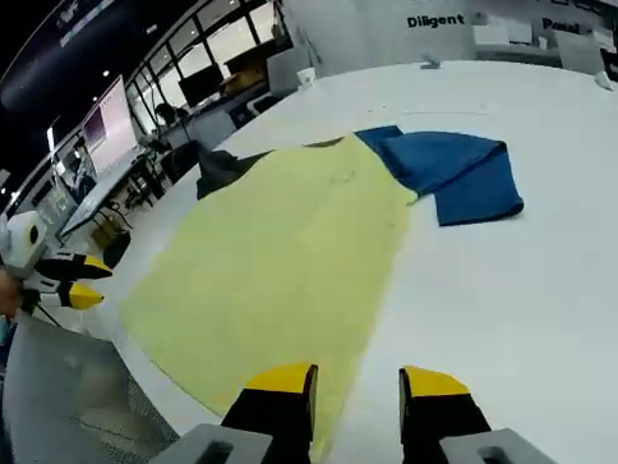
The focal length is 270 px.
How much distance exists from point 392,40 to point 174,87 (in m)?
4.340

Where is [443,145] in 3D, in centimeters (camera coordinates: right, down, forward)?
(17.2, -11.7, 30.9)

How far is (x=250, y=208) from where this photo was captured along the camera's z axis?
37.8cm

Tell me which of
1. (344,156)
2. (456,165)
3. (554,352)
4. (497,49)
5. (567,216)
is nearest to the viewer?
(554,352)

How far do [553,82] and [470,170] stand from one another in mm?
603

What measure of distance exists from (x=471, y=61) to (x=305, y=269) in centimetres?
98.6

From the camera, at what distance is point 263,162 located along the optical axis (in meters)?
0.465

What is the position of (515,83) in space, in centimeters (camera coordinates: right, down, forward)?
(49.8, -39.0, 45.5)

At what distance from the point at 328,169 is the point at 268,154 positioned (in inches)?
6.20

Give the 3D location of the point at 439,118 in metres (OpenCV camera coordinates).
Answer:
(0.222, -0.204, 0.403)

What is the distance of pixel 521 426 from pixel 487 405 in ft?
0.096

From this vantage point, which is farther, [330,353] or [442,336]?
[330,353]

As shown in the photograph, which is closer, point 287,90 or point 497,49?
point 497,49

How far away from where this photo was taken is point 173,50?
3.821 m

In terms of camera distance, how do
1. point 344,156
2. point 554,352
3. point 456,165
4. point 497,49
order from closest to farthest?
point 554,352 < point 456,165 < point 344,156 < point 497,49

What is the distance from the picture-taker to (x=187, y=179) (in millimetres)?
660

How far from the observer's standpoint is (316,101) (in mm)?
750

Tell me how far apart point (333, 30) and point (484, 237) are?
2.667 meters

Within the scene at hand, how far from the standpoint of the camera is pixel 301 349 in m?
0.194

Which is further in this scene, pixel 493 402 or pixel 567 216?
pixel 567 216

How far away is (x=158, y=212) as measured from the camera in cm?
57.7

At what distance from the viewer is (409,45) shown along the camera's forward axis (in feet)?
6.657

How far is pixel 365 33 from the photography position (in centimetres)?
199.7
